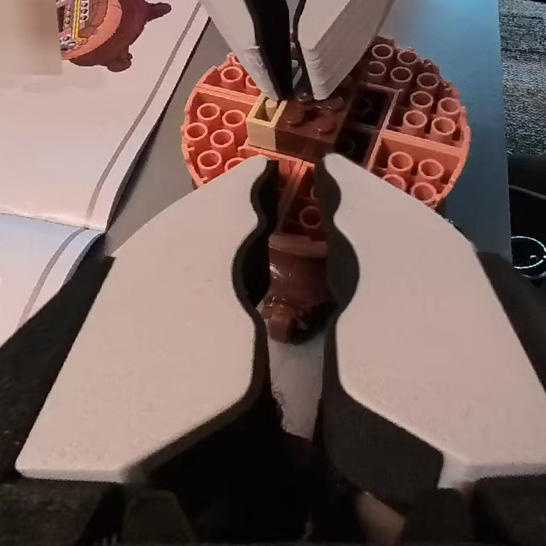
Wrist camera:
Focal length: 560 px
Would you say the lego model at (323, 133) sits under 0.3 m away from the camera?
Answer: Yes
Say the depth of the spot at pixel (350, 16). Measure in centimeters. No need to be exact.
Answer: 12 cm
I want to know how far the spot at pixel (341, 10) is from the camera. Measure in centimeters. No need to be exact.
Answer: 11 cm
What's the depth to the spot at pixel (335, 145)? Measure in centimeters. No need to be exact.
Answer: 14 cm
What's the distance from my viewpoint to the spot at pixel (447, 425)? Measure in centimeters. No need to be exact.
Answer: 7 cm
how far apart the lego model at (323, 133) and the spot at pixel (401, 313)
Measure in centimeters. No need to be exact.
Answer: 7 cm
